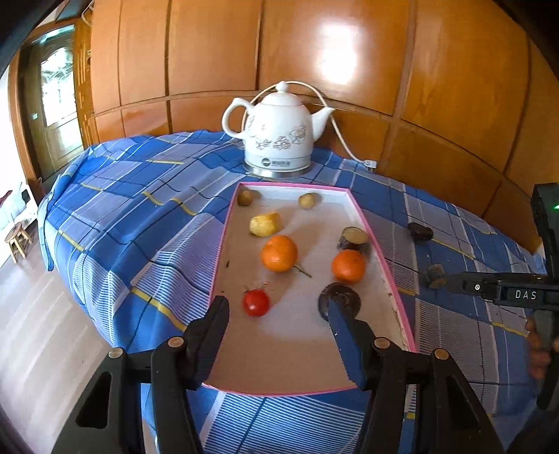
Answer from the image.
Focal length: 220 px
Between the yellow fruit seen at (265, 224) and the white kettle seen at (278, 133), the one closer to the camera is the yellow fruit.
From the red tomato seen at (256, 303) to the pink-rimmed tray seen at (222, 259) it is 7 centimetres.
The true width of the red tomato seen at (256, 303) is 3 centimetres.
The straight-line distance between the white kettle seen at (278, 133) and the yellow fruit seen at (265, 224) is 21 centimetres.
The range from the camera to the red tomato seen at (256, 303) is 20 centimetres.
